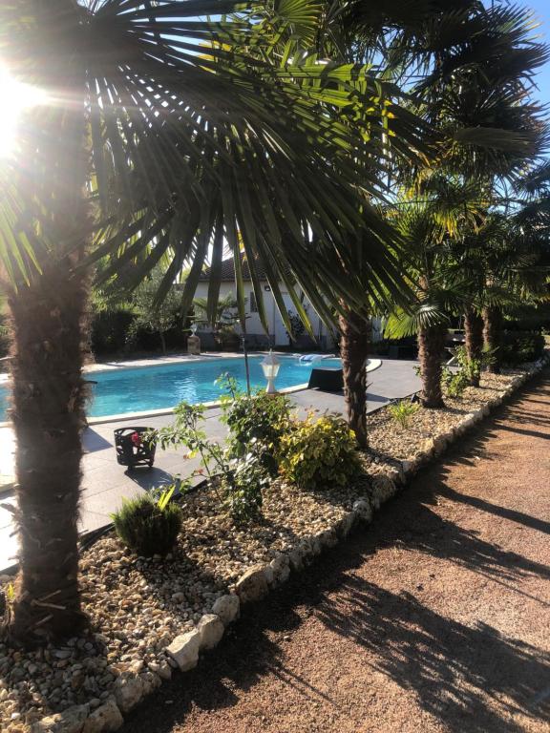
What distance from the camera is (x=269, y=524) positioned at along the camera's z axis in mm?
4793

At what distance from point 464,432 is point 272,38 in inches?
303

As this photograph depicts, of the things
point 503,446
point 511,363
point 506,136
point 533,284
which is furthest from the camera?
point 511,363

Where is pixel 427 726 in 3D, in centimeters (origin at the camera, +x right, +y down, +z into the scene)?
(83, 197, 263)

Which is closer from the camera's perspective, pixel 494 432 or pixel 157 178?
pixel 157 178

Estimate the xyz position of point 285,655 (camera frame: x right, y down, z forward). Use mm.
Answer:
(73, 1932, 3209)

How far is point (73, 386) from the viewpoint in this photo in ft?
9.29

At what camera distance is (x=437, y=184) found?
7.26 metres

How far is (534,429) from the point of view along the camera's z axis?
9.68m

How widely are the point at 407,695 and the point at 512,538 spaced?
273cm

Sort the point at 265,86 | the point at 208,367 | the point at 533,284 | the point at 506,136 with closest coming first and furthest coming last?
the point at 265,86 → the point at 506,136 → the point at 533,284 → the point at 208,367

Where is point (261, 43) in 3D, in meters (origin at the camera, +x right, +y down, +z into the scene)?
(-0.09, -2.09, 3.10)

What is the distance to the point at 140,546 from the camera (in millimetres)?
4047

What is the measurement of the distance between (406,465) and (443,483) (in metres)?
0.57

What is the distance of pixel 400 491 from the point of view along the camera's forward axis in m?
6.24

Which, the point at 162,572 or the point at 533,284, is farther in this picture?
the point at 533,284

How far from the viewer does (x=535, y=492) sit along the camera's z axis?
6.30m

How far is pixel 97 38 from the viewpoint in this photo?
2188mm

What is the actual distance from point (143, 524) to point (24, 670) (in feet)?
4.40

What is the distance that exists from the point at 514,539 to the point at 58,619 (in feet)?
14.2

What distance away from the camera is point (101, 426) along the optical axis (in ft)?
30.8

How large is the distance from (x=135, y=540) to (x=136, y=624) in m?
0.88

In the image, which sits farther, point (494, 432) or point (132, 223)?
point (494, 432)
